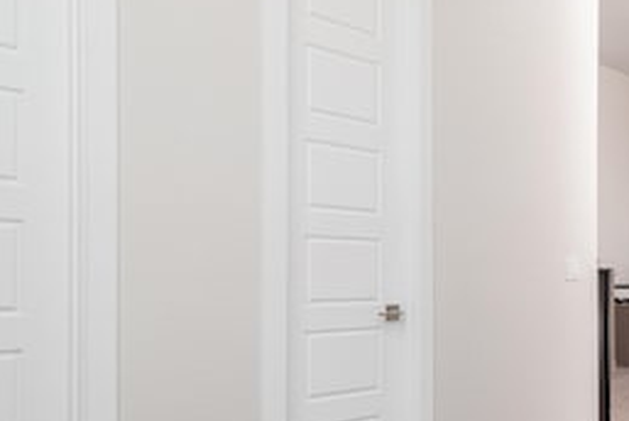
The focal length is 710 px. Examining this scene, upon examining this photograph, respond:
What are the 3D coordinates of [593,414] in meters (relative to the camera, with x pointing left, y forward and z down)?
(-1.44, 3.40, 1.07)

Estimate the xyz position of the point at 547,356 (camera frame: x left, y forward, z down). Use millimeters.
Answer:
(-1111, 3211, 697)

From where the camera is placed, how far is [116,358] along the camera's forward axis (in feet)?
6.93

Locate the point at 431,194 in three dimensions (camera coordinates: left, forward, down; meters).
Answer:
(-0.47, 2.82, -0.06)

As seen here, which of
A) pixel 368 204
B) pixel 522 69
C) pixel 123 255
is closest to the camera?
pixel 123 255

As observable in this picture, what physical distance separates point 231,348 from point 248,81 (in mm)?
848

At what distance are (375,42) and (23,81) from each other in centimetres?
122

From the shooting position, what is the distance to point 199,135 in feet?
7.65

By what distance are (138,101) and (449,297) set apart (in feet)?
4.45

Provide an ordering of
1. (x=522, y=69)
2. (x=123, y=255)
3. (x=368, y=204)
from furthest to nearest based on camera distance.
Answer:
(x=522, y=69), (x=368, y=204), (x=123, y=255)

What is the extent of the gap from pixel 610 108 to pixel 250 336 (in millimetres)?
6176

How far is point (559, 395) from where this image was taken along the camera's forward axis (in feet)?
10.7

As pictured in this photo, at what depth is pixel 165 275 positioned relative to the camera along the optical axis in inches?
87.6

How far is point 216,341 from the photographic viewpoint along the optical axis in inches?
90.2

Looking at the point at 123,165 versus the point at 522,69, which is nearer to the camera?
the point at 123,165

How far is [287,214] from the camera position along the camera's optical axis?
2471 mm

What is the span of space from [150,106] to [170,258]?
44 centimetres

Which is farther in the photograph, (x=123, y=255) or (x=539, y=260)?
(x=539, y=260)

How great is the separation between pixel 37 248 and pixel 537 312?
6.82ft

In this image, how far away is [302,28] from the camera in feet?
8.69

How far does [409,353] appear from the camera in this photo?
2.74 m

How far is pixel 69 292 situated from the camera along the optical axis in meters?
2.15

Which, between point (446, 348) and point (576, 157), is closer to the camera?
point (446, 348)
